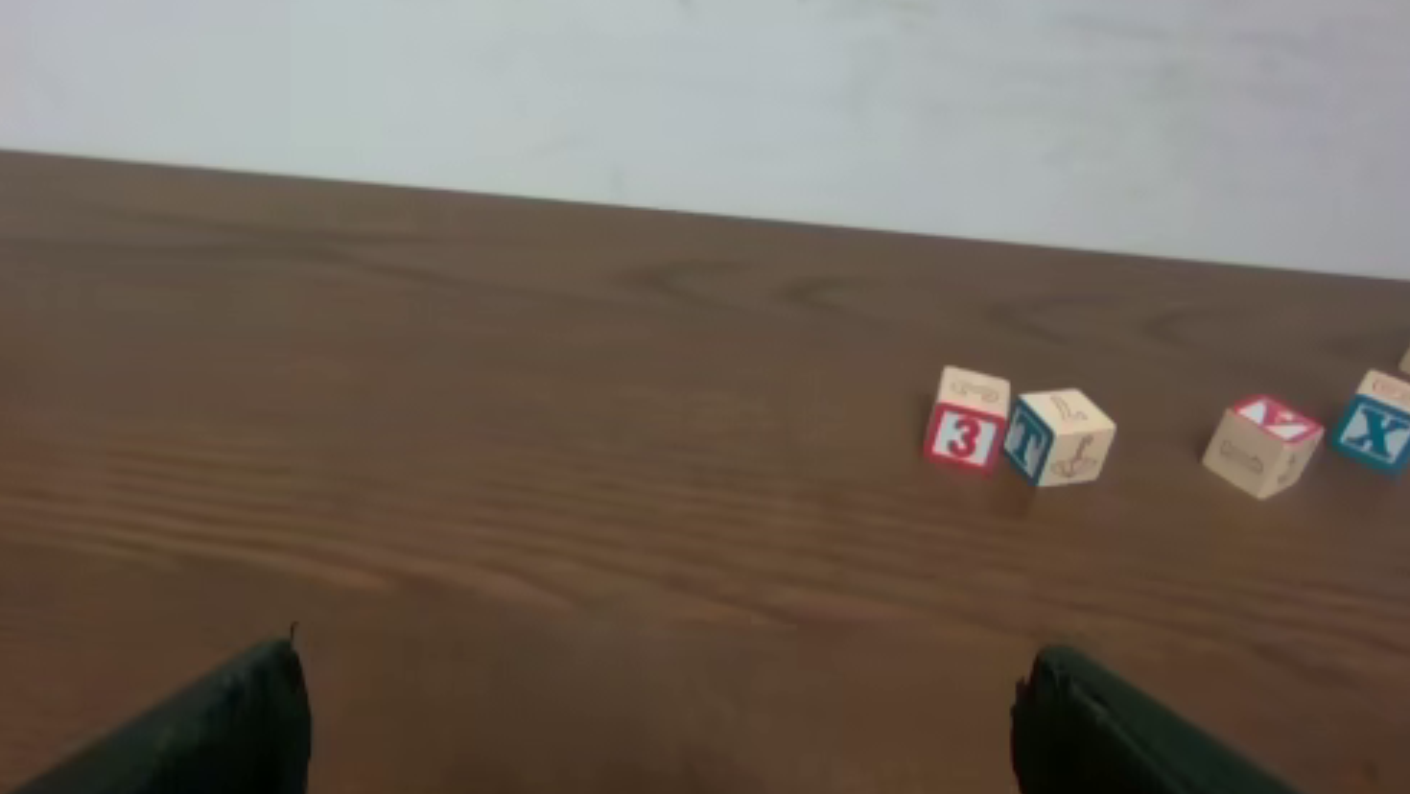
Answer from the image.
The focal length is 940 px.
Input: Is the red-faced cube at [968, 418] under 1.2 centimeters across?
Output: nope
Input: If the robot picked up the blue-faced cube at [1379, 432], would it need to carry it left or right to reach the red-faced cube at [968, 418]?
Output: left
